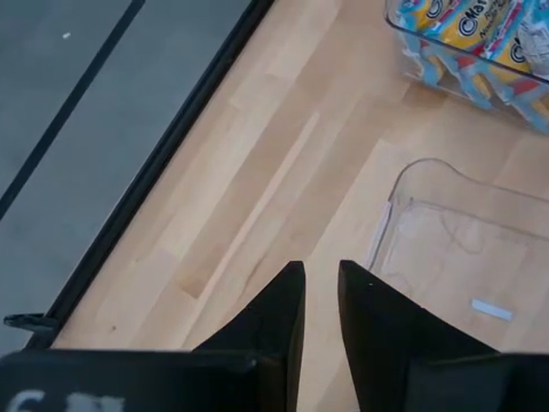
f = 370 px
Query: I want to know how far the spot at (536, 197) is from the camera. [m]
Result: 0.400 m.
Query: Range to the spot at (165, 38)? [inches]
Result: 63.7 in.
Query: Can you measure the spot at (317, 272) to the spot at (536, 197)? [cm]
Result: 25.9 cm.
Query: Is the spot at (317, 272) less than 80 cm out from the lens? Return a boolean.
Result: True
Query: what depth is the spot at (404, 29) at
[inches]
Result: 15.6 in.
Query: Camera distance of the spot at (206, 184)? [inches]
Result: 19.8 in.
